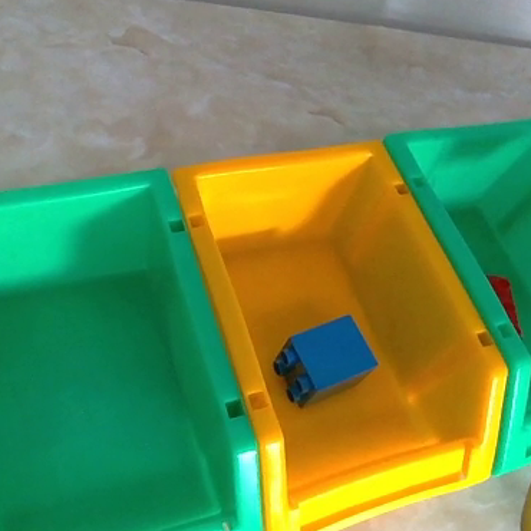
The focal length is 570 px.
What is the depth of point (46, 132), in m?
0.37
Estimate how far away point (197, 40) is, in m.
0.44
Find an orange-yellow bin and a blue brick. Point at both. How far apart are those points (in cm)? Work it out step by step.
Orange-yellow bin: at (421, 317), depth ≈ 29.3 cm
Blue brick: at (327, 358), depth ≈ 28.9 cm
Offset across the image ≈ 5.3 cm
Depth offset = 29.3 − 28.9 = 0.4 cm
Distance = √(offset across the image² + depth offset²) = √(5.3² + 0.4²) = 5.3 cm
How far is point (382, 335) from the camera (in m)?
0.33
